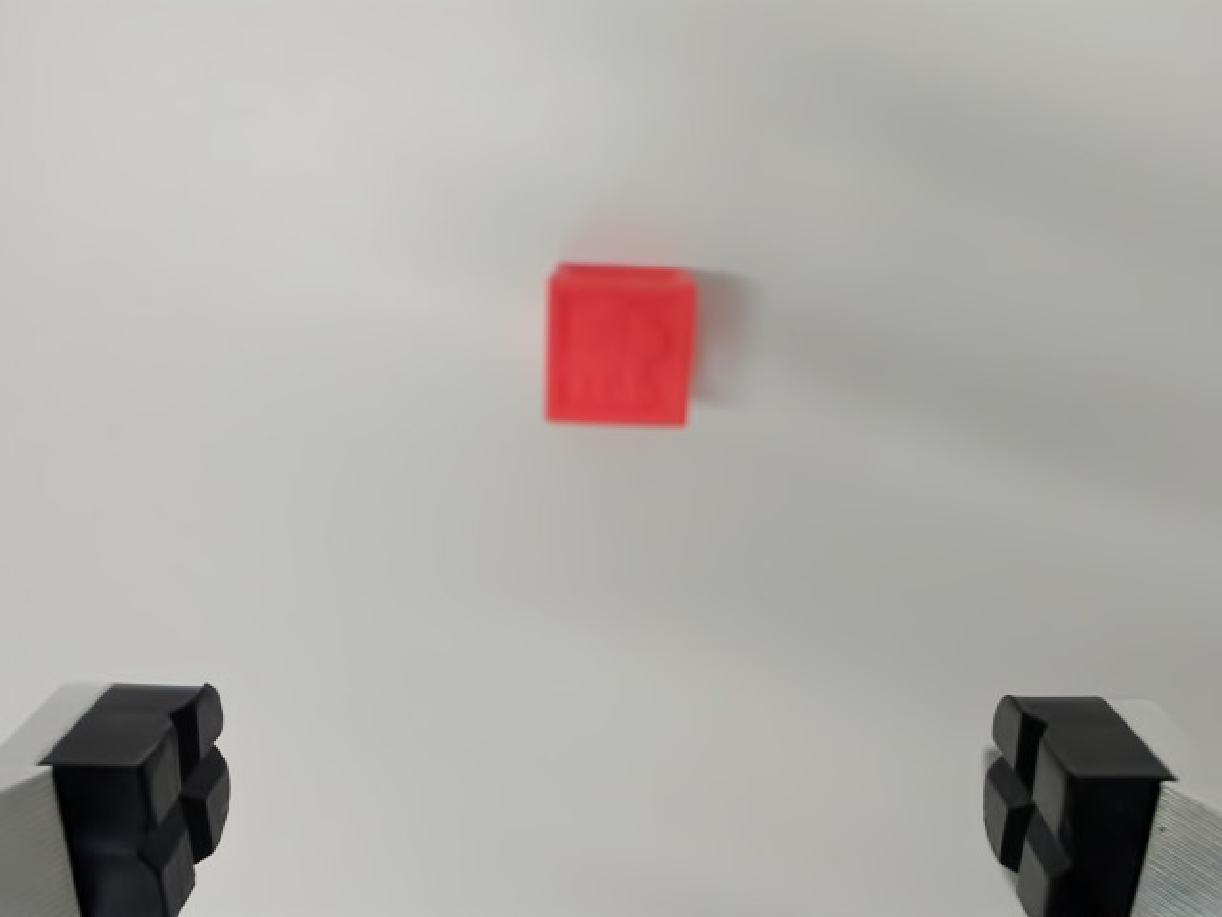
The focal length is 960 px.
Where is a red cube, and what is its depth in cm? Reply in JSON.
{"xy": [621, 323], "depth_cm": 35.5}
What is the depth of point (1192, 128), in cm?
38.2
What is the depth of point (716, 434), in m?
0.418
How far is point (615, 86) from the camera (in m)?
0.380
